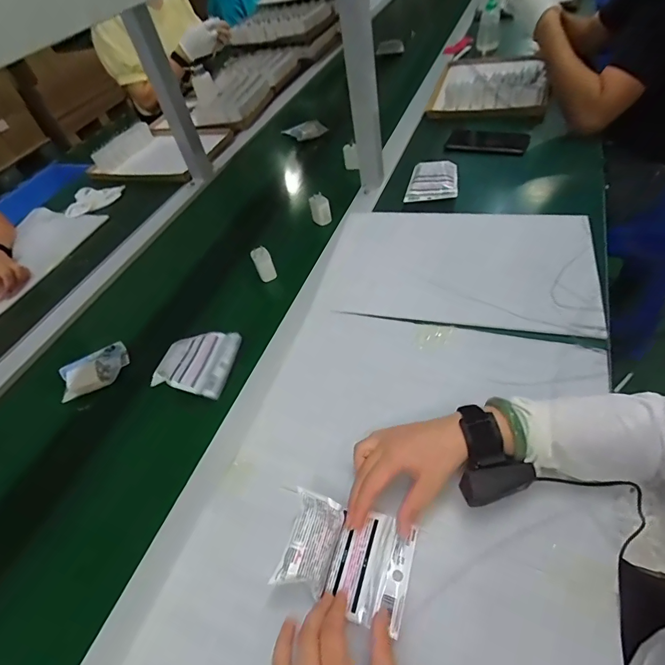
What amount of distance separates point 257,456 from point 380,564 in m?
0.185

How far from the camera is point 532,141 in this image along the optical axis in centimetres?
87.2

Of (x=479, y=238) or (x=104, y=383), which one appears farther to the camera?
(x=479, y=238)

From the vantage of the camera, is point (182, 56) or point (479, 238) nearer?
point (479, 238)

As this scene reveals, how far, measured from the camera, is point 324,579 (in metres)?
0.382

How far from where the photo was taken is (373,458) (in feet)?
1.388

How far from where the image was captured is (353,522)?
1.341ft

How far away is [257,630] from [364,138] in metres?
0.765

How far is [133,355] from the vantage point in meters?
0.670

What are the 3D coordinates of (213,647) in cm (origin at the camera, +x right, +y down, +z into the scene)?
(-10.9, 28.9, 37.2)

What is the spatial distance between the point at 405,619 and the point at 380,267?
643mm

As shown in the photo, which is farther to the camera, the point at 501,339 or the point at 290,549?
the point at 501,339

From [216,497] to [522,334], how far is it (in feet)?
1.427

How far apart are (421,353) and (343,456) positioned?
6.93 inches

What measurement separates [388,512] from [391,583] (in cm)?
6.4

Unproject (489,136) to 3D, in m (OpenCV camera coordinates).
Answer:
(0.345, -0.431, 0.889)

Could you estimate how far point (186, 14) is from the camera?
1.404m

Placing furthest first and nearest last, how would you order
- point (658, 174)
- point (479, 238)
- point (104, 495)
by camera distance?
1. point (658, 174)
2. point (479, 238)
3. point (104, 495)

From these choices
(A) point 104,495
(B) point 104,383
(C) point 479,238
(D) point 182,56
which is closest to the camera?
(A) point 104,495

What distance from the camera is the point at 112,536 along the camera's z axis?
19.39 inches

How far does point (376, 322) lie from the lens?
23.44 inches

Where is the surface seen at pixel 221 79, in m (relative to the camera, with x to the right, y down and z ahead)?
(-0.375, -0.857, 1.369)

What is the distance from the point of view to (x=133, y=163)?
107.5cm
